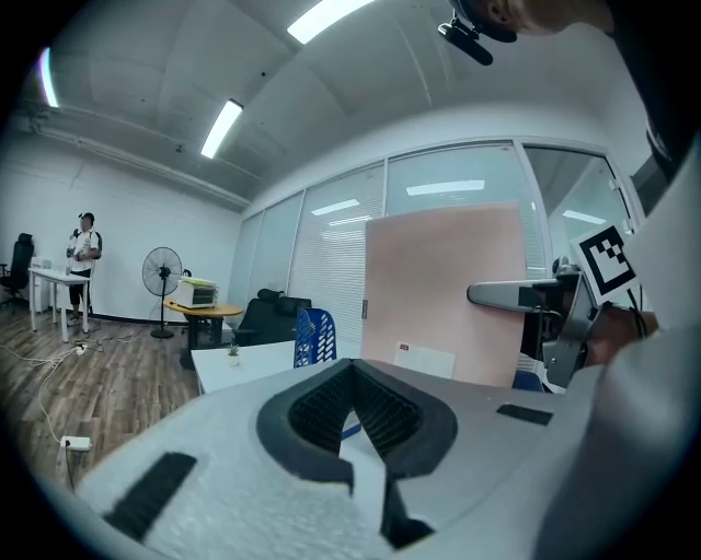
**Do you think point [251, 313] or point [470, 338] is closer to the camera?
[A] point [251, 313] [B] point [470, 338]**
[B] point [470, 338]

**quick check: point [328, 225] or point [210, 236] closer to cam?
[A] point [328, 225] [B] point [210, 236]**
[A] point [328, 225]

**Along the viewing direction, how far away is point [436, 205]?
[A] 0.64 meters [B] 1.05 meters**
[B] 1.05 meters

**Work out how far point [391, 202] is from the camera's viewpoint.
[A] 1.26 meters [B] 1.90 meters [C] 0.83 meters**
[A] 1.26 meters

**Determine the distance from point [391, 202] to point [302, 345].
[A] 2.16 meters [B] 3.80 meters [C] 1.23 meters**
[C] 1.23 meters

**From the viewpoint of this shot, is point [302, 345] under 0.9 meters away?
[A] No [B] Yes**
[B] Yes

**How far is point [470, 338] located from point [436, 205]?
[A] 0.67 meters [B] 1.16 meters**
[B] 1.16 meters

